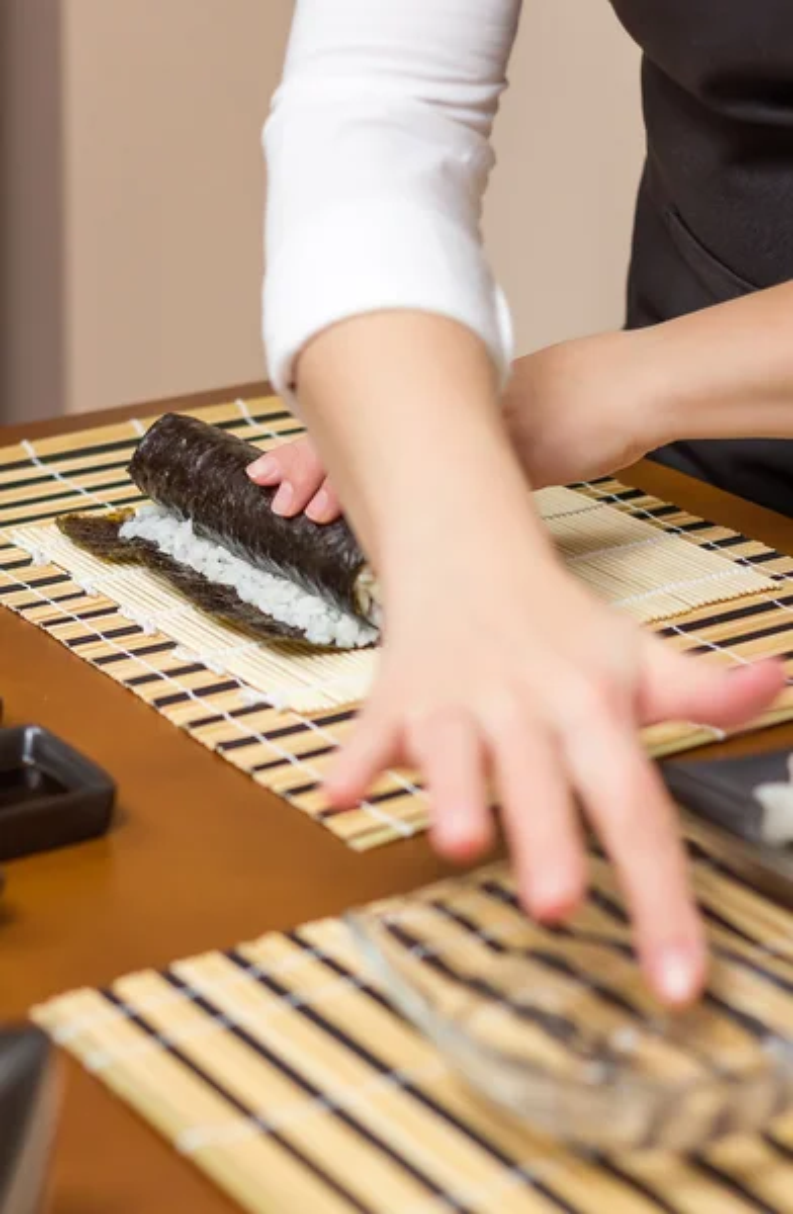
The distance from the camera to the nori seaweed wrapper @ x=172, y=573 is one hundred seventy-two centimetres.
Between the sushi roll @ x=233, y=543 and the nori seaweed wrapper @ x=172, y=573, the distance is four centimetres.
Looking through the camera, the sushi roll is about one hundred seventy-three centimetres away.
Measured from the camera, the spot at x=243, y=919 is one hundred thirty-five centimetres away.
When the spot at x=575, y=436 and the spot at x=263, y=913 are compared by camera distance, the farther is the spot at x=575, y=436.
